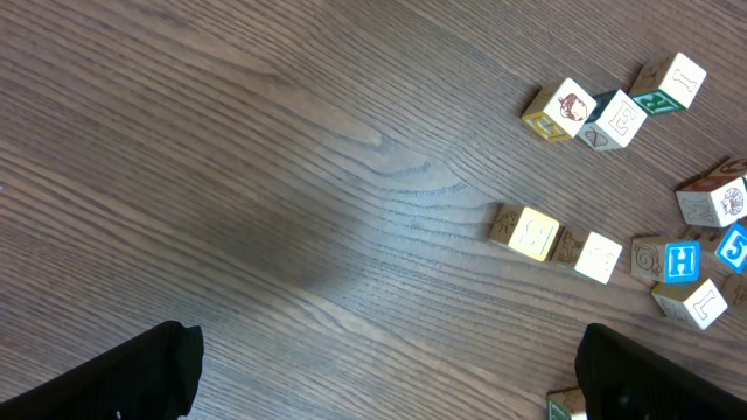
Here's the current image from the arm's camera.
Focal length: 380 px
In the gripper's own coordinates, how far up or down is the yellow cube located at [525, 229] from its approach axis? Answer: 5 cm down.
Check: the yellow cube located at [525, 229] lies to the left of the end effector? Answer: No.
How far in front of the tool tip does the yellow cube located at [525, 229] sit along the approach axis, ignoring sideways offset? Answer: Approximately 16 cm.
